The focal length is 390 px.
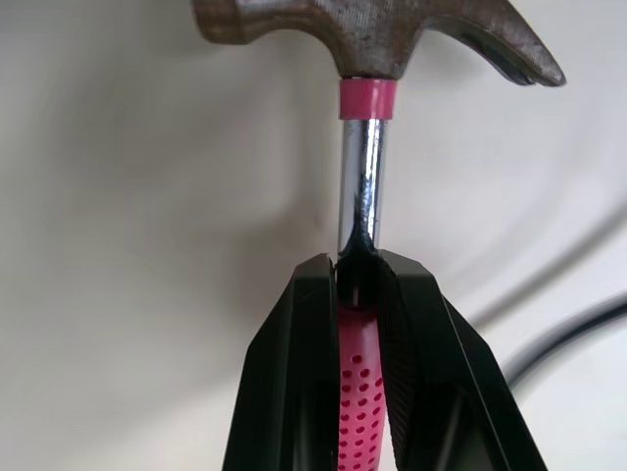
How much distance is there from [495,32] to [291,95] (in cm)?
4.5

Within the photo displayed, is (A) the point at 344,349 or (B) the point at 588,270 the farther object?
(B) the point at 588,270

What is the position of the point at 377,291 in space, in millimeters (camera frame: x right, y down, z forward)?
(15, 13, 91)

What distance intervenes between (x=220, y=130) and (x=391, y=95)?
0.044 meters

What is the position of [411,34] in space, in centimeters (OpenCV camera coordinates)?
(1.8, -3.7, 7.2)

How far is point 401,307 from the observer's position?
7.0 cm

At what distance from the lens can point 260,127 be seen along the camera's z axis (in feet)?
0.320

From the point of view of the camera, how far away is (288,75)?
0.300ft

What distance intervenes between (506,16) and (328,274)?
0.059 metres

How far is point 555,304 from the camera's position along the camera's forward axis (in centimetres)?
11.8

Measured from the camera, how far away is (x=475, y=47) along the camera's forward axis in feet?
0.256

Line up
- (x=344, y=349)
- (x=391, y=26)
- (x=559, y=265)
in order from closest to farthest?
1. (x=391, y=26)
2. (x=344, y=349)
3. (x=559, y=265)

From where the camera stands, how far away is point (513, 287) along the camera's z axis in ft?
0.382

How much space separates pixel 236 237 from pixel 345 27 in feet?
0.199

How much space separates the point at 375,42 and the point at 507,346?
100 mm

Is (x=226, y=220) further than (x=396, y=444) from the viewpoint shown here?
Yes

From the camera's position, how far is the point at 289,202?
10.5 cm

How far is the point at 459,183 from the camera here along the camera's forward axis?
0.105 m

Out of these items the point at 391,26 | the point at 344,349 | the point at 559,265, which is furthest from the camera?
the point at 559,265

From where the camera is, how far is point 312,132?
9.7 centimetres

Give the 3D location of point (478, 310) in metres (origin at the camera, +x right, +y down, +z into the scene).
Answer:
(0.050, 0.023, 0.118)

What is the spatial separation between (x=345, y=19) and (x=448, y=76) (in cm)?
3.4
